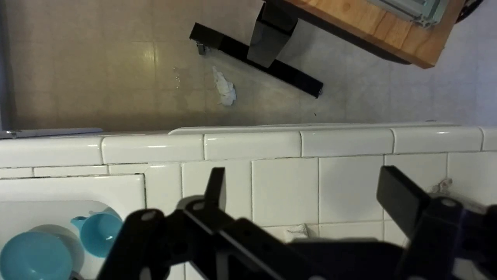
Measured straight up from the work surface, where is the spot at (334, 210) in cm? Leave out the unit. 0.0
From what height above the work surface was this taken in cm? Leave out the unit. 45.6
